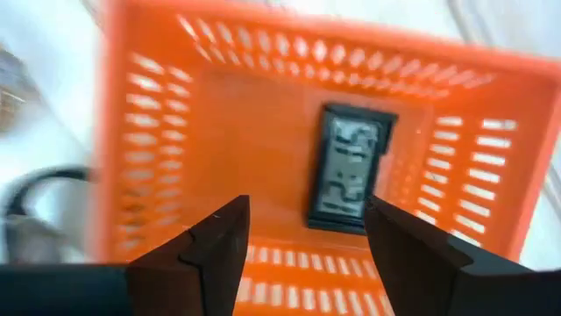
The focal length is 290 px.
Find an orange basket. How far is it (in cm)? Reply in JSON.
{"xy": [262, 132], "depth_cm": 14.9}
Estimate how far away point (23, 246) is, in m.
0.13
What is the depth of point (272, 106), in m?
0.15
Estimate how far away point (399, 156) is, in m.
0.15
